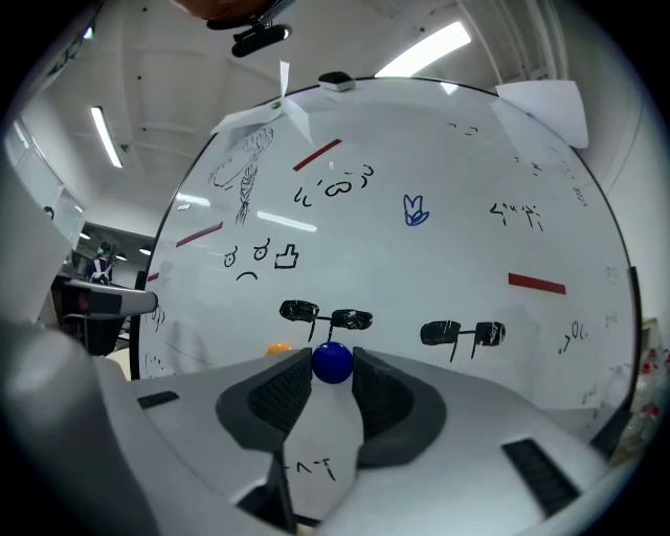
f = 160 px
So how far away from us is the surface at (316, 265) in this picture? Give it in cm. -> 14.1 centimeters
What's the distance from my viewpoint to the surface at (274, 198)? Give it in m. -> 0.178 meters
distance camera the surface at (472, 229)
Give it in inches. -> 4.7 inches
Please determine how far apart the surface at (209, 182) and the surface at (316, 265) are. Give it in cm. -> 30.1 centimeters
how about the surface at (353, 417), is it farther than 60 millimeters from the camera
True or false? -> true
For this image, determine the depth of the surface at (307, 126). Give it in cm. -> 22.2 centimeters
